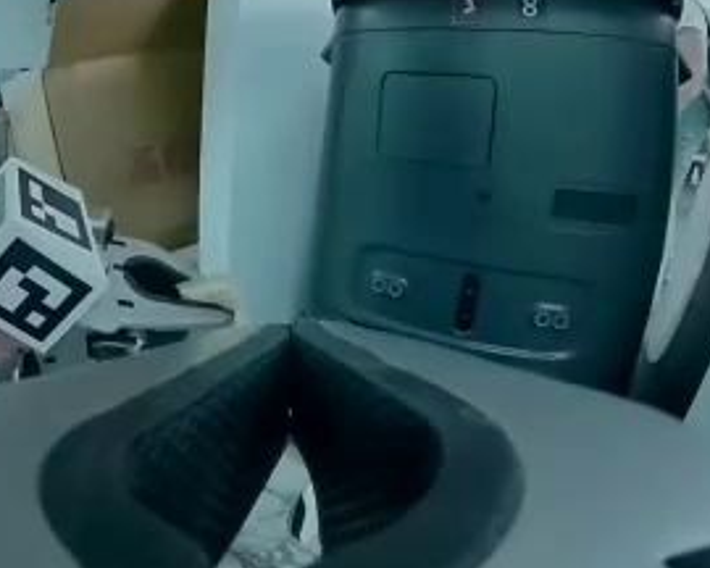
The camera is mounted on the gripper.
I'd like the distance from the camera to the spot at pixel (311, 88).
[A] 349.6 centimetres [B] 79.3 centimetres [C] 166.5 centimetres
B
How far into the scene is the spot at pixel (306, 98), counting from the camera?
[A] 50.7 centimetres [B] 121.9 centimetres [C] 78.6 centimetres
C
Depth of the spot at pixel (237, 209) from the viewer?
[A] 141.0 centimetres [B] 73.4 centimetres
B
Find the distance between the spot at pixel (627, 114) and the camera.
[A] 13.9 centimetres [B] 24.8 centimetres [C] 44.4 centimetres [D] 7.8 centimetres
C
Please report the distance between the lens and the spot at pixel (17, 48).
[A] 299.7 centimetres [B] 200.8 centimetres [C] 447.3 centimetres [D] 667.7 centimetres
B
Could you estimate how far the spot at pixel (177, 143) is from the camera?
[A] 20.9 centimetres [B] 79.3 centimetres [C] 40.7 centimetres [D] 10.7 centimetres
B
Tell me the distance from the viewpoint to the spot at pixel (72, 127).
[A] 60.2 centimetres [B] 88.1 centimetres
A
